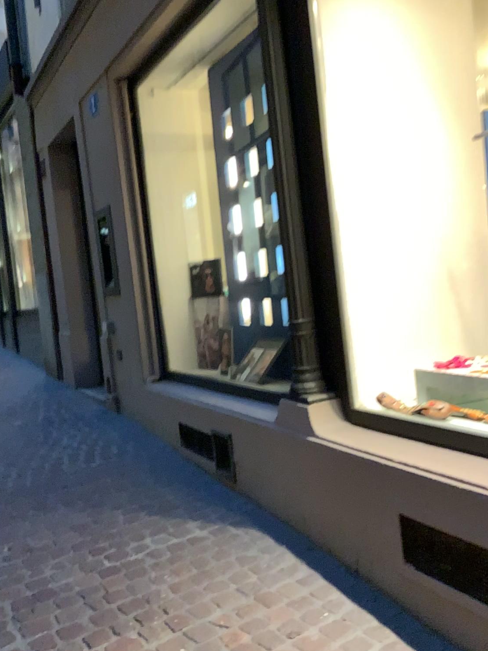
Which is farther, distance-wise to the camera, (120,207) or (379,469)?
(120,207)

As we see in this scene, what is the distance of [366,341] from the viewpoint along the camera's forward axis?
2.86 meters

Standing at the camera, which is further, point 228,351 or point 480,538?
point 228,351

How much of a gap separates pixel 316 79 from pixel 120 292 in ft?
8.52

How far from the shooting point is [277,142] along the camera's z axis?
2836mm

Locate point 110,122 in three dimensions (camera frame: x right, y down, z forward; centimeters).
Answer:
(-92, -139, 475)

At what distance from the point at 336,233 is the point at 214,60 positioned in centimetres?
191

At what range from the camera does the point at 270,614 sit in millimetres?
2371

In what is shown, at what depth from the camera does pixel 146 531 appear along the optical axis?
10.3ft

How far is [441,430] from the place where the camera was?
233cm

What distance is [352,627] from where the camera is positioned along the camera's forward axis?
88.8 inches

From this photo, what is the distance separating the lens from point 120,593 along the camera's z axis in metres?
2.58

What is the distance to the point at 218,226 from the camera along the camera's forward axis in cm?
467

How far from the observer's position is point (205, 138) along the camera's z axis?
4.88m

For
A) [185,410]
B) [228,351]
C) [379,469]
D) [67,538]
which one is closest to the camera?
[379,469]

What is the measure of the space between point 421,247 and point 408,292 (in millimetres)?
206

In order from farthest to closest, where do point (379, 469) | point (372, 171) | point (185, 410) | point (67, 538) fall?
1. point (185, 410)
2. point (67, 538)
3. point (372, 171)
4. point (379, 469)

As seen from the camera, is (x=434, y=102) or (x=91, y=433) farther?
(x=91, y=433)

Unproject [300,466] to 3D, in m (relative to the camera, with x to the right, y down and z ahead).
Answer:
(0.23, 0.58, 2.88)

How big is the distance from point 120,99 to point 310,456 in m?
2.98

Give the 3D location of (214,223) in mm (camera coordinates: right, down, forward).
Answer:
(-201, -705, 4845)

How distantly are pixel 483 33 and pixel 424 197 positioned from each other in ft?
5.54

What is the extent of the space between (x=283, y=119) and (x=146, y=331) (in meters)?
2.32
